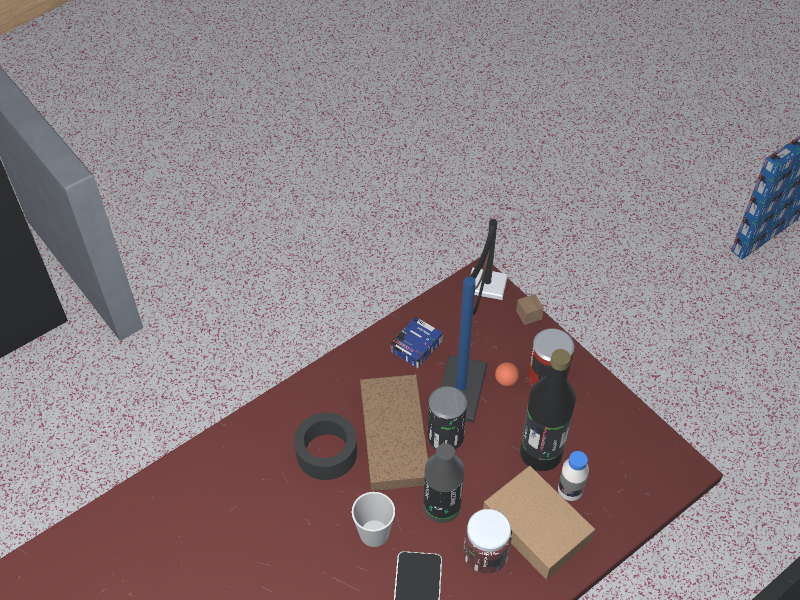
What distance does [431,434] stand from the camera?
1.875m

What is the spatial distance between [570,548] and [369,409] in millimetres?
435

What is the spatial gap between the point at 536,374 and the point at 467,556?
37.6cm

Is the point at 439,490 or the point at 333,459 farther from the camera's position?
the point at 333,459

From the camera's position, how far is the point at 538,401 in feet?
5.682

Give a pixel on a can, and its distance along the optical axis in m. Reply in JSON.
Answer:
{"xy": [446, 417], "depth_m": 1.806}

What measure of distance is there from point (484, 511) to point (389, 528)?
0.160 meters

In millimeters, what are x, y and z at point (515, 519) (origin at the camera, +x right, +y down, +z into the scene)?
(193, 367, 1769)

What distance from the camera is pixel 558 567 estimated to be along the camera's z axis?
1754 millimetres

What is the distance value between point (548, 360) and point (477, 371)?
156 mm

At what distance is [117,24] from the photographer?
3.622m

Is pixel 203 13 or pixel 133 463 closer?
pixel 133 463

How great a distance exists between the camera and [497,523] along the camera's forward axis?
5.612 feet

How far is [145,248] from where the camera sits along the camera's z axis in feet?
9.859

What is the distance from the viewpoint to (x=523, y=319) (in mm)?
2069

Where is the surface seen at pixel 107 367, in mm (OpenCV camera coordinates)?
(-761, 176, 2756)

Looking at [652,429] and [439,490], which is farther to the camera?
[652,429]

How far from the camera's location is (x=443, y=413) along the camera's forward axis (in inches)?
71.19
